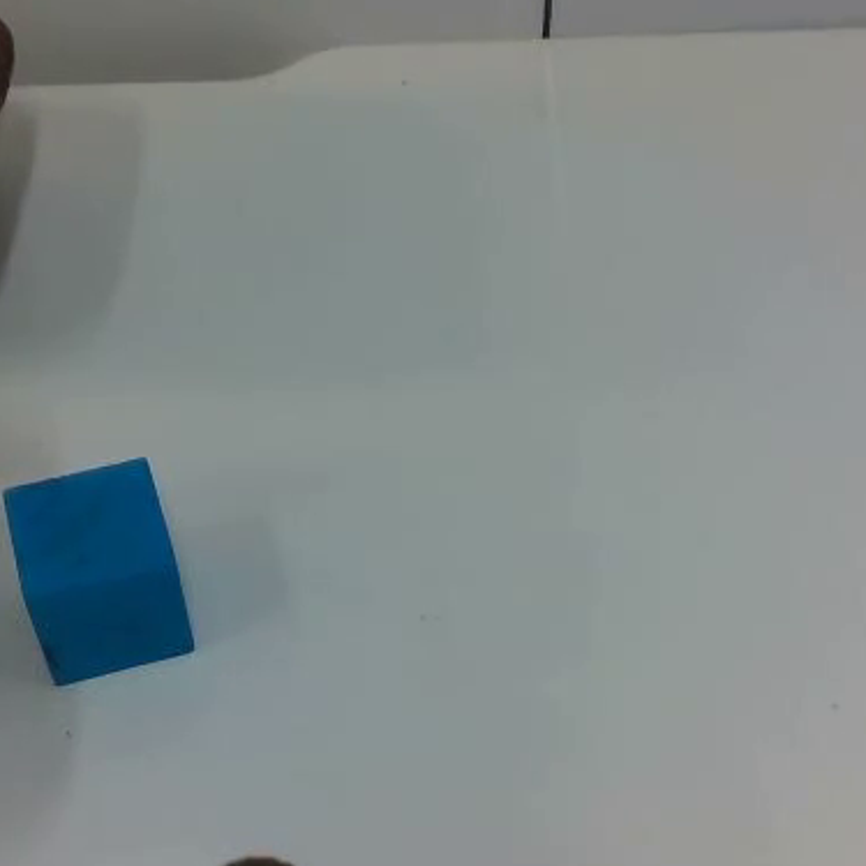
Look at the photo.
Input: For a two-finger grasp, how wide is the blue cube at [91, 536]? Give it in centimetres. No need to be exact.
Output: About 5 centimetres.
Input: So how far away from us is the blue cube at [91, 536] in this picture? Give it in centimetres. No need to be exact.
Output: About 45 centimetres.
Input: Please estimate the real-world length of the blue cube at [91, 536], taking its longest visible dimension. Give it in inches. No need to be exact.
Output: About 3 inches.
